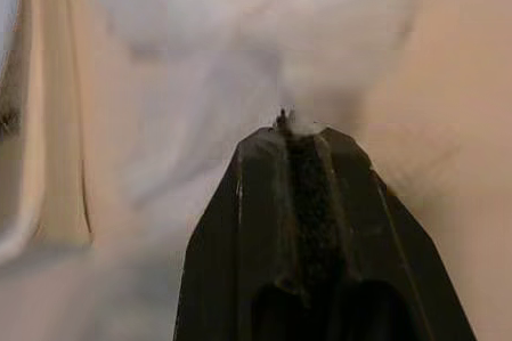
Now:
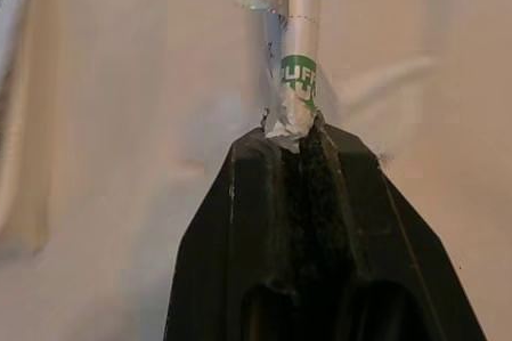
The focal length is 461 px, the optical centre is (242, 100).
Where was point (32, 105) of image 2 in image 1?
[52, 69]
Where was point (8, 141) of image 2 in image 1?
[28, 120]
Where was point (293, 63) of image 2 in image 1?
moved
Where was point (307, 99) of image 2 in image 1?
moved
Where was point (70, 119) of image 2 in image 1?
[100, 80]
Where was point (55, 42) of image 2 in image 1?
out of view
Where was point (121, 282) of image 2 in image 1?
hidden
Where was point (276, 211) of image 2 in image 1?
on the gripper
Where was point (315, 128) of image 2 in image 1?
on the gripper
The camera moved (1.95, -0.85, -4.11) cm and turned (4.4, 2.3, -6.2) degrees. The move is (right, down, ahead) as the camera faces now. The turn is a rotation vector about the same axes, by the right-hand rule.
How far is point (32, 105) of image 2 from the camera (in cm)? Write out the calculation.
In image 1: (52, 69)
Lens distortion: small
With the camera's turn undone = (52, 69) rotated by (-4.4, -2.3, 6.2) degrees = (33, 83)
Disparity in y = 83 - 105 = -22 px
Pixels from centre = 83 - 100 = -17 px
Depth = (focal length × move down - pixels from centre × move ahead) / disparity = (461 × (-0.85) - (-17) × (-4.11)) / (-22) = (-391.85 - 69.87) / (-22) = -461.72 / (-22) = 21.0 cm
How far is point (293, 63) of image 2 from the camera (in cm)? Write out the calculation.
In image 1: it moved, so can't triangulate
Estimated depth ≈ 8.6 cm
